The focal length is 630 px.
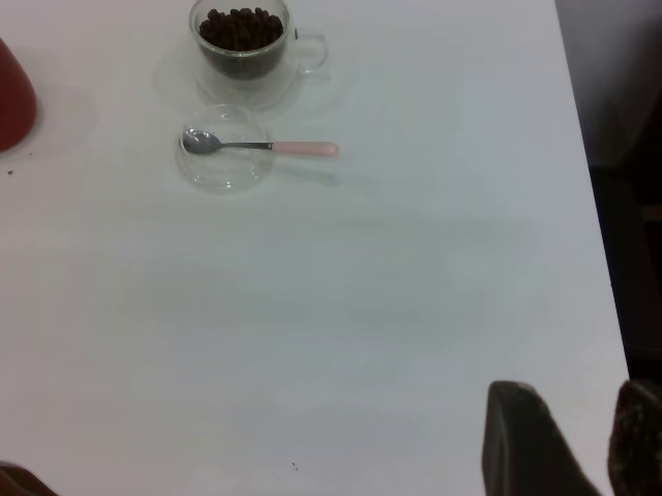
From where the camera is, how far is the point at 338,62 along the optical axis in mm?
612

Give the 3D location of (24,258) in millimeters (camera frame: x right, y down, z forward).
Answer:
(-236, 4, 497)

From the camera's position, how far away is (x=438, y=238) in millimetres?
527

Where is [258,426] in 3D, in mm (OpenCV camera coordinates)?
(-48, 123, 448)

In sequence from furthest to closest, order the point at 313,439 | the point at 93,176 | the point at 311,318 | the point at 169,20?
the point at 169,20, the point at 93,176, the point at 311,318, the point at 313,439

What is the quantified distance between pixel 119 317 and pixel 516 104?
0.404m

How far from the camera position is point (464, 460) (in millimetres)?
445

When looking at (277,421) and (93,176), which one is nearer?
(277,421)

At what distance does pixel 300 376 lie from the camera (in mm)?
466

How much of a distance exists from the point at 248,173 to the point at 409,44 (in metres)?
0.219

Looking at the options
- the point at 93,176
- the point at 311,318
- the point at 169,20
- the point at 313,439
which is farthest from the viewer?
the point at 169,20

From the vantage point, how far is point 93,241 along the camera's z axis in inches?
20.00

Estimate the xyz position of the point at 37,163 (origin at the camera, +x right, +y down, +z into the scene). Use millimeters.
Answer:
(-243, -76, 537)

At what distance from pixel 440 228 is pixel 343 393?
0.164m

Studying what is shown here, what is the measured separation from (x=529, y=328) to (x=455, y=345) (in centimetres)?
6.1

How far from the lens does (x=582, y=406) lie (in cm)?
46.6

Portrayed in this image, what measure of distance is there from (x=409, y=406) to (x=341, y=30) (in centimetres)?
37.9

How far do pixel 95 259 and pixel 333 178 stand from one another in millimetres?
207

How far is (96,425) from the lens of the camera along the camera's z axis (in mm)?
443

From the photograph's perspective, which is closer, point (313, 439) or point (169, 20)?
point (313, 439)

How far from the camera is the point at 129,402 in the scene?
1.481 ft

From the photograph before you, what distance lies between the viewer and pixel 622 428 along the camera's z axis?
0.125 meters

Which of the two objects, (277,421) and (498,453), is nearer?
(498,453)
